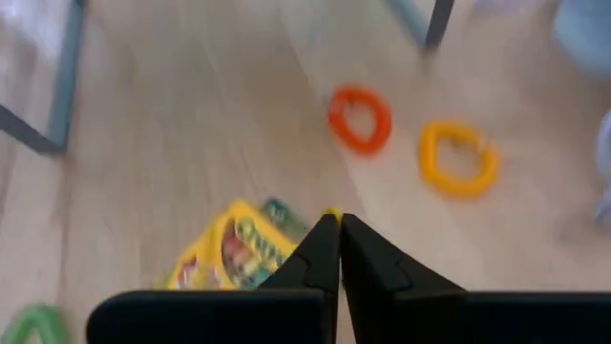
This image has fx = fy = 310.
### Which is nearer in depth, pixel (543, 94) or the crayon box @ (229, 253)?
It's the crayon box @ (229, 253).

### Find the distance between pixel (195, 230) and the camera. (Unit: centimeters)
The depth is 19.5 cm.

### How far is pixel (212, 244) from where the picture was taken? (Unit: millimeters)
The depth is 163 mm.

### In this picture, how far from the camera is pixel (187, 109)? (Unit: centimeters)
24.8 cm or so.

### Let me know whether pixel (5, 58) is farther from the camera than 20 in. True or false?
false

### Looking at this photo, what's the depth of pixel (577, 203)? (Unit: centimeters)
It's about 18.2 cm away.

